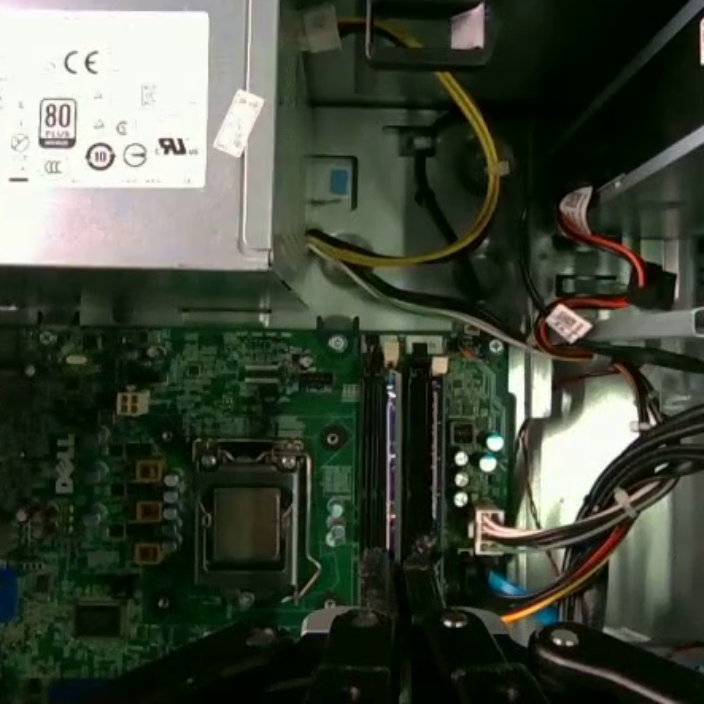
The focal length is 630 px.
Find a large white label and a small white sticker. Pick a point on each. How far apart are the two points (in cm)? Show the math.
Large white label: pixel (48, 99), depth ≈ 14.8 cm
Small white sticker: pixel (245, 107), depth ≈ 14.9 cm
Gap in the image plane ≈ 4.7 cm
Depth gap = 14.9 − 14.8 = 0.1 cm
Total distance = √(gap in the image plane² + depth gap²) = √(4.7² + 0.1²) = 4.7 cm
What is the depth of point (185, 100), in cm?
14.9
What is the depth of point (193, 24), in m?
0.149
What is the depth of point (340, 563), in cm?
28.5
